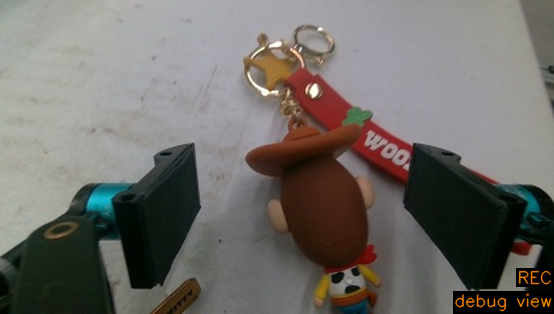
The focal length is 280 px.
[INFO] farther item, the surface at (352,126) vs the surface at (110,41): surface at (110,41)
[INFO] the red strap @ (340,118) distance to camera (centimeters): 12.0
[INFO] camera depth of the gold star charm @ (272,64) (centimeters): 13.2
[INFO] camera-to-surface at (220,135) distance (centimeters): 12.3
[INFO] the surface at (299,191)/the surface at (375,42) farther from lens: surface at (375,42)
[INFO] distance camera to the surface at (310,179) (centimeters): 8.6
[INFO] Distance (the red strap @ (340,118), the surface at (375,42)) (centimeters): 6.5
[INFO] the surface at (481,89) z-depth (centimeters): 14.1
